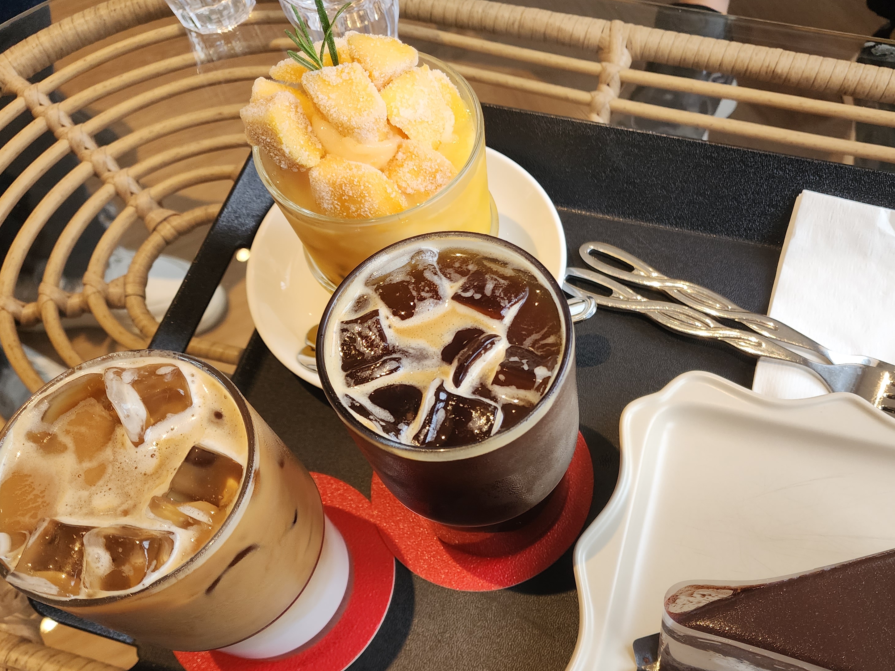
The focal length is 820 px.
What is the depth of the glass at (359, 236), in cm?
37.0
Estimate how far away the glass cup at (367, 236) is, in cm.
37.0
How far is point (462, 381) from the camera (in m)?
0.265
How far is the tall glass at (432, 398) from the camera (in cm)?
30.3
